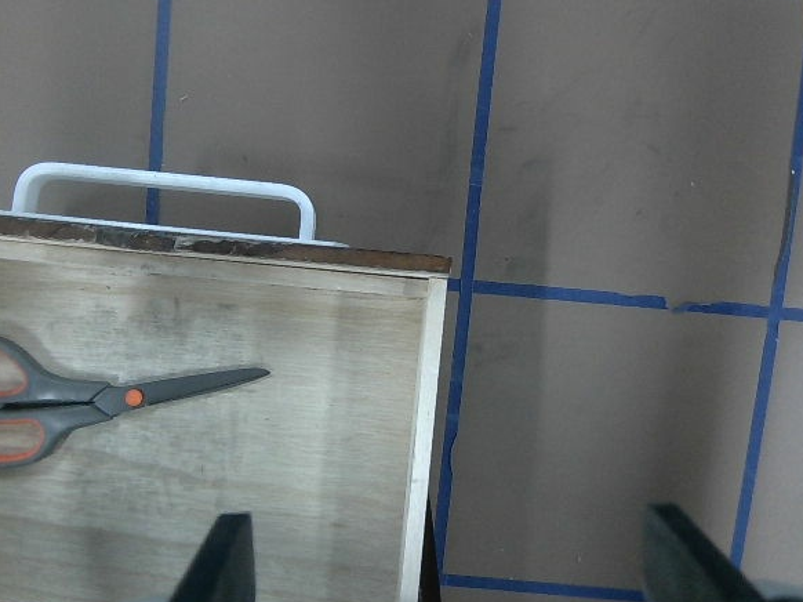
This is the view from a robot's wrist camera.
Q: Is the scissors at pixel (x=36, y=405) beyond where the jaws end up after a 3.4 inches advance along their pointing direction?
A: Yep.
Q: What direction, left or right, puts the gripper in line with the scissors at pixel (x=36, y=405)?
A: I'd say left.
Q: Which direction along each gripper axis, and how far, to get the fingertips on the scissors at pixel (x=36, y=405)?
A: Go 8.9 inches to the left, 1.3 inches down and 8.3 inches forward.
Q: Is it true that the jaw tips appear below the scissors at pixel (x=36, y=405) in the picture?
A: Yep.
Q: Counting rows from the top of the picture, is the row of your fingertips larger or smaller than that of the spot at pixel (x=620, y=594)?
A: The row number is smaller for the fingertips.
